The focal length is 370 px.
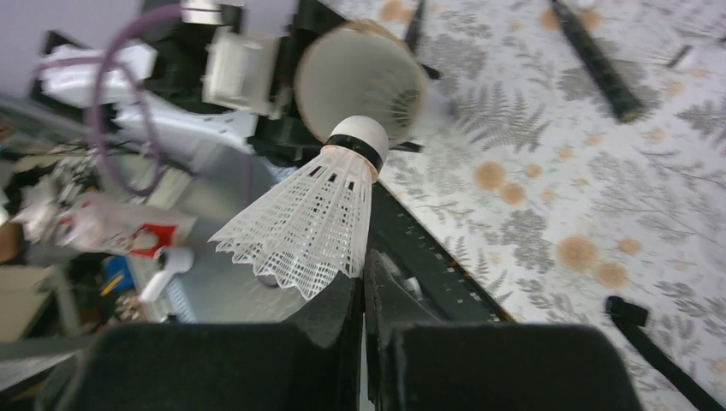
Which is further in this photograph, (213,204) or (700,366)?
(213,204)

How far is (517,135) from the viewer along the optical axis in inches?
19.82

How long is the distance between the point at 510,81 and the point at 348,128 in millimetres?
455

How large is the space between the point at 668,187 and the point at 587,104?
136 millimetres

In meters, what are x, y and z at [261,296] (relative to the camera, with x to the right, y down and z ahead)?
(-0.192, 0.159, 0.676)

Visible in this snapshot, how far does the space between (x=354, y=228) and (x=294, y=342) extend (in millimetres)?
97

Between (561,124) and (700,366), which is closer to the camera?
(700,366)

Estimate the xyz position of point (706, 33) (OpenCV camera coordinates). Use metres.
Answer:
(0.388, -0.200, 0.419)

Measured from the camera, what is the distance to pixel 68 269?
2416mm

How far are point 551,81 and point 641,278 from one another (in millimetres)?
269

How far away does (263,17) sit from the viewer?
0.759 m

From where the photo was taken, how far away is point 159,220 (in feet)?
2.484

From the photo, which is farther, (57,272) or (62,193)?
(57,272)

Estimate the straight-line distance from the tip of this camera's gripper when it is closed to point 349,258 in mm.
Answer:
24

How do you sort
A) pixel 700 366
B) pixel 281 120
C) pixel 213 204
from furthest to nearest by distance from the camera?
pixel 213 204
pixel 700 366
pixel 281 120

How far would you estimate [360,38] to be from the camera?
18.7 centimetres

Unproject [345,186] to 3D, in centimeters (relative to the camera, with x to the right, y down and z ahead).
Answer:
(-0.8, -0.8, 13.2)

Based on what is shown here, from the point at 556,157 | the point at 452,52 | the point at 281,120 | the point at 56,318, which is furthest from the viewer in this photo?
the point at 56,318

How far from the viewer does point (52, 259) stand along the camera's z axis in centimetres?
131.1

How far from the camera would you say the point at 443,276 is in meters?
0.517

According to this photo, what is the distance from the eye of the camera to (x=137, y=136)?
0.732 meters

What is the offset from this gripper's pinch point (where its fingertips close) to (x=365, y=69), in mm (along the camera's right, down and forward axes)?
(0, -93, 47)

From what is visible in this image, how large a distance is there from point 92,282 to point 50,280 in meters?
0.249

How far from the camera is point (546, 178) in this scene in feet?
1.558

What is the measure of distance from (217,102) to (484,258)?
386 mm

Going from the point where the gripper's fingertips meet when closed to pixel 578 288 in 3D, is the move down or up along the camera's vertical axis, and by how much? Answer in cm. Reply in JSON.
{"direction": "down", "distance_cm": 7.4}

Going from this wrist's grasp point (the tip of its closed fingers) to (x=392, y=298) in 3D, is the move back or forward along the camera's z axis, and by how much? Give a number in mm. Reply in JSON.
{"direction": "back", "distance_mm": 59}
